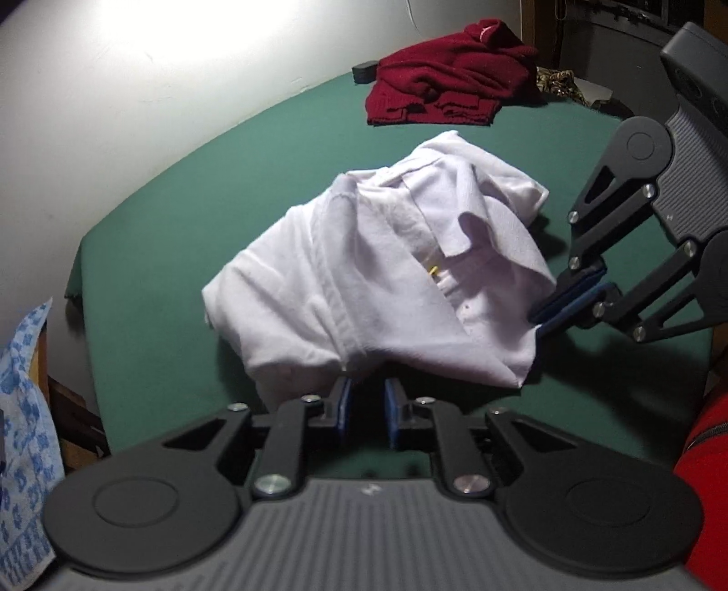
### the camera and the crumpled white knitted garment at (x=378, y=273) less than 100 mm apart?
no

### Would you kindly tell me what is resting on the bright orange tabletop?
The tabletop is actually green, and crumpled white and dark red fabrics are resting on it.

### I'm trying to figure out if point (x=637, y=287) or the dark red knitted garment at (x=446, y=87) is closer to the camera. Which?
Point (x=637, y=287) is nearer the lens.

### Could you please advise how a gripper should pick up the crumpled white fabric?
Pinch a loose edge gently.

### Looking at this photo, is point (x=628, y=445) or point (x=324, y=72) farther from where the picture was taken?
Point (x=324, y=72) sits farther back.

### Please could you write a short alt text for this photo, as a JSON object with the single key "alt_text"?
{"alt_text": "Two dark robot grippers near a crumpled white garment on a green table, with a dark red garment behind it"}

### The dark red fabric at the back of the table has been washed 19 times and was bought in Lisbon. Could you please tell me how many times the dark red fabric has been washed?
19 times

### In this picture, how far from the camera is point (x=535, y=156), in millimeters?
Approximately 348 mm.

